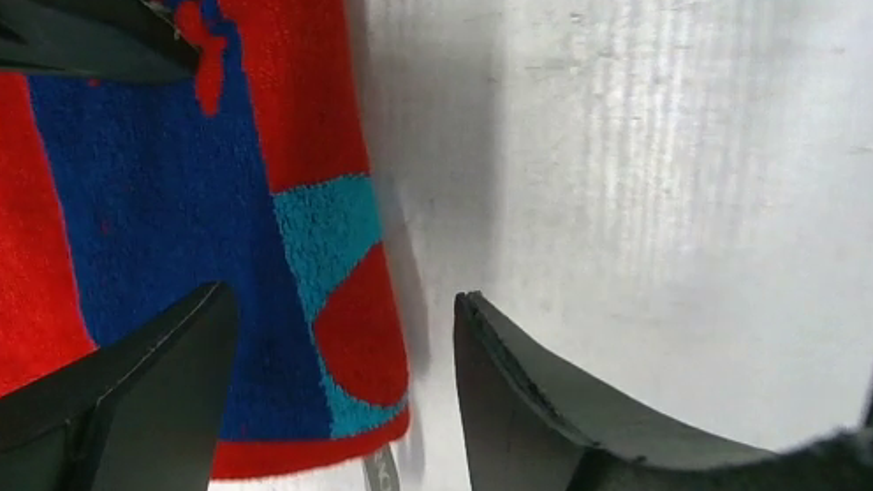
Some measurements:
side shift to align with the small grey tag ... 10 mm right
sideways move to the towel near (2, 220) ... 103 mm left
